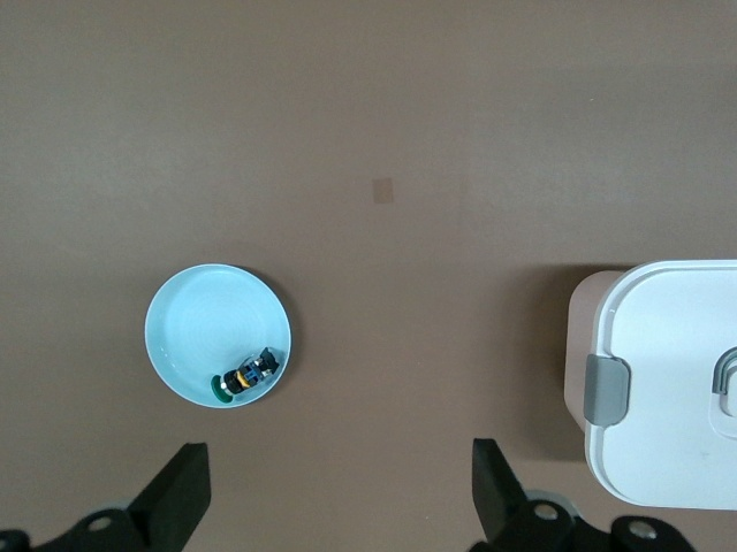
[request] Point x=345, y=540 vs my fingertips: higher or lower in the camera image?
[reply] lower
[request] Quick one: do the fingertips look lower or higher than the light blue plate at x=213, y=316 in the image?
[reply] lower
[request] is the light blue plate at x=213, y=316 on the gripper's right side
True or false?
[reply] false
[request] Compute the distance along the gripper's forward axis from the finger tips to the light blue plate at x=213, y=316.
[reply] 0.404 metres
